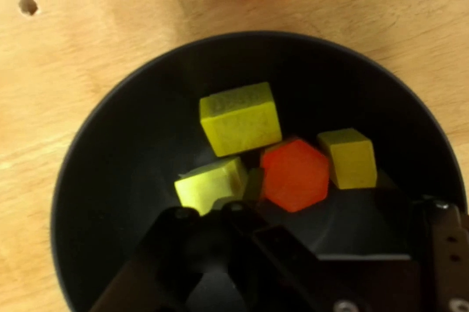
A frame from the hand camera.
- the black bowl z distance from camera: 16.2 cm
- the pale yellow block at (x=345, y=144) depth value: 15.9 cm
- the pale yellow block at (x=345, y=144) measured length: 3.1 cm
- the pale yellow block at (x=345, y=144) est. width: 2.1 cm
- depth of the red many-sided block at (x=294, y=164): 16.2 cm
